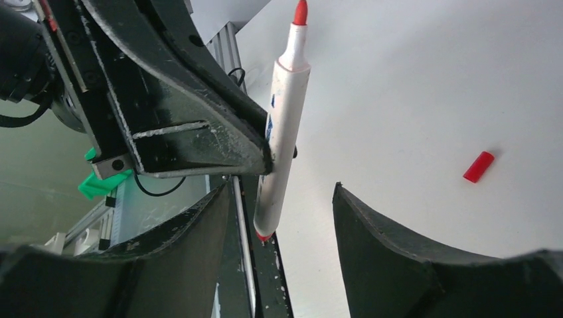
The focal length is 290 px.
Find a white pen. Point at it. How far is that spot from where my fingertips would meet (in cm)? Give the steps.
Where the fingertips would meet: pixel (280, 191), depth ≈ 14.9 cm
White pen: pixel (292, 67), depth ≈ 9.5 cm
Forward = object depth − fingertip depth = 9.5 − 14.9 = -5.4 cm
Right of the fingertips ≈ 0.4 cm
Down from the fingertips ≈ -4.7 cm
Distance = √(forward² + right² + down²) = √((-5.4)² + 0.4² + (-4.7)²) = 7.2 cm
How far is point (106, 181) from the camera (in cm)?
78.5
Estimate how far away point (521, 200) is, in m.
0.248
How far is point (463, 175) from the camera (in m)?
0.283
